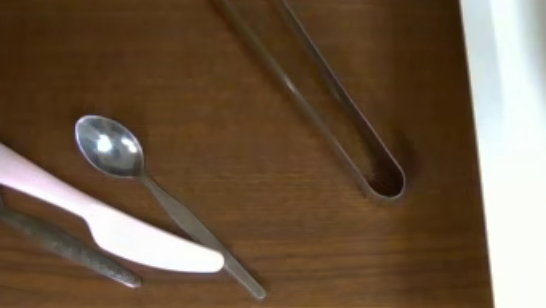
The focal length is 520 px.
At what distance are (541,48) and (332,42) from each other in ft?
0.427

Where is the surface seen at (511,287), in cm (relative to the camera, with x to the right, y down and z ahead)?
(11.1, 6.2, 22.8)

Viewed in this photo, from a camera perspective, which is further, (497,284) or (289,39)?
(289,39)

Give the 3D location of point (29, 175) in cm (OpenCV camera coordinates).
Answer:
(-13.5, 1.2, 31.1)

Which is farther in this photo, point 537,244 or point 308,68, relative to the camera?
point 308,68

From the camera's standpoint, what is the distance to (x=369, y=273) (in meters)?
0.283

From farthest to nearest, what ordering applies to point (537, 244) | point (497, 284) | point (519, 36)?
point (519, 36), point (537, 244), point (497, 284)

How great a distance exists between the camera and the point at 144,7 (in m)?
0.336

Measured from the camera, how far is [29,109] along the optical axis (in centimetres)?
32.6

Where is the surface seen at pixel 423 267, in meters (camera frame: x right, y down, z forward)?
(0.084, 0.063, 0.281)

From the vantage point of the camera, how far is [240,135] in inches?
12.19

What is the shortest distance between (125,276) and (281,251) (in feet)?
0.282

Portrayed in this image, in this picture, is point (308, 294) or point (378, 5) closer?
point (308, 294)

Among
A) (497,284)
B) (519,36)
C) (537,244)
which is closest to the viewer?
(497,284)

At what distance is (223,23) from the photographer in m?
0.328

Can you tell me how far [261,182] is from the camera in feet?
0.990

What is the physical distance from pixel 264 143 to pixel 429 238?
0.109 meters

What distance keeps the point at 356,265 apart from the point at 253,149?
0.088 metres

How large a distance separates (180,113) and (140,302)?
10.9 centimetres

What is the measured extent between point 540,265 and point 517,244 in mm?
56

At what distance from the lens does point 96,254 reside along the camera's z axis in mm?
300

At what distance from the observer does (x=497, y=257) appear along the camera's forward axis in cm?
23.2

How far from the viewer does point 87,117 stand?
0.300 meters
